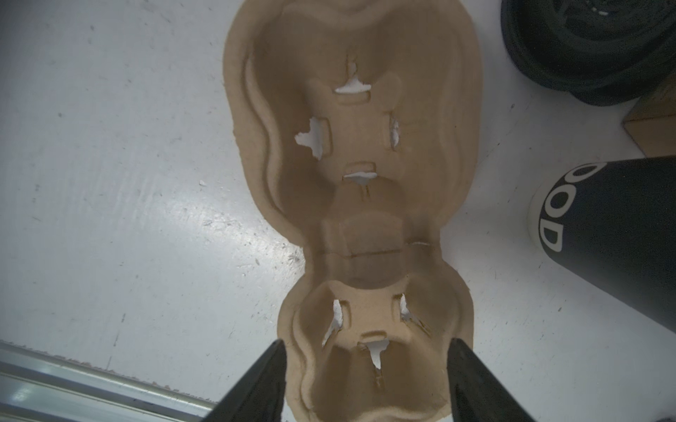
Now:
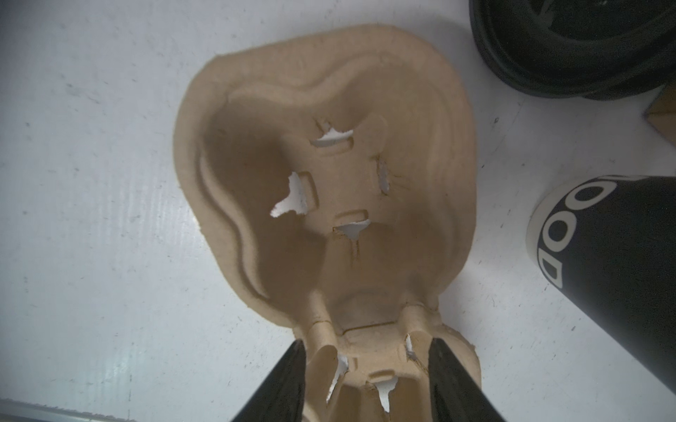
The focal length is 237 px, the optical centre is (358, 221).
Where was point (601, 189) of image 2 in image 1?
[595, 166]
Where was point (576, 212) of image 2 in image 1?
[575, 184]
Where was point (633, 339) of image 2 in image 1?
[627, 274]
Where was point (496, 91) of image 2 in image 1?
[514, 82]
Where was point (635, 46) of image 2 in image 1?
[624, 53]
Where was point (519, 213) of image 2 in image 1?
[524, 191]
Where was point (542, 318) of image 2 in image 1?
[536, 295]
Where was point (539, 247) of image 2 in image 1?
[541, 218]
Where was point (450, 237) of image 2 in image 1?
moved
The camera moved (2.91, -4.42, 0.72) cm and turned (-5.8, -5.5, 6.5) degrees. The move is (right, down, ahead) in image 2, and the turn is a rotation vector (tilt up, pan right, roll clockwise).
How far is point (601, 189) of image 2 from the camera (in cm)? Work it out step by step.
In image 1: (595, 166)
Lens distortion: small
With the camera's turn undone = (595, 166) rotated by (5.8, 5.5, -6.5) degrees = (645, 100)
Disparity in y = 100 - 189 = -89 px
Pixels from centre = 100 - 221 = -121 px
Depth = (focal length * move down - pixels from centre * move ahead) / disparity = (237 * (-4.42) - (-121) * 0.72) / (-89) = (-1047.54 - (-87.12)) / (-89) = -960.42 / (-89) = 10.8 cm
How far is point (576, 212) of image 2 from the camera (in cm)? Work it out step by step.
In image 1: (575, 184)
Lens distortion: small
With the camera's turn undone = (575, 184) rotated by (5.8, 5.5, -6.5) degrees = (620, 125)
Disparity in y = 125 - 212 = -87 px
Pixels from centre = 125 - 221 = -96 px
Depth = (focal length * move down - pixels from centre * move ahead) / disparity = (237 * (-4.42) - (-96) * 0.72) / (-87) = (-1047.54 - (-69.12)) / (-87) = -978.42 / (-87) = 11.2 cm
